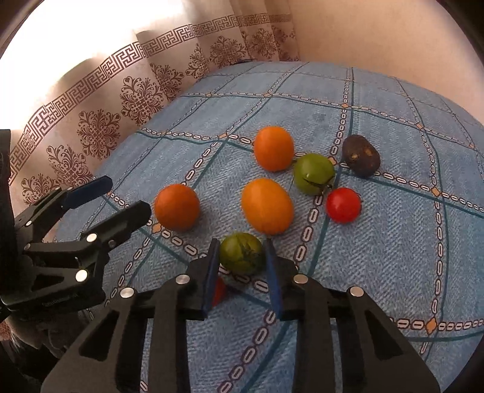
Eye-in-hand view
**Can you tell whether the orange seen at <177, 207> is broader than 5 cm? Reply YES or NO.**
NO

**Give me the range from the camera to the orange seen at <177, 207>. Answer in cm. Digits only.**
13.2

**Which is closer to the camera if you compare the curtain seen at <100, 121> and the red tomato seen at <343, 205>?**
red tomato

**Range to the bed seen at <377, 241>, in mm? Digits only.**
109

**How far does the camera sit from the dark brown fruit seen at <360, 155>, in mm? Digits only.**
133

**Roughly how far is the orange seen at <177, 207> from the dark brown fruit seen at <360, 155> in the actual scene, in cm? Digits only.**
15.6

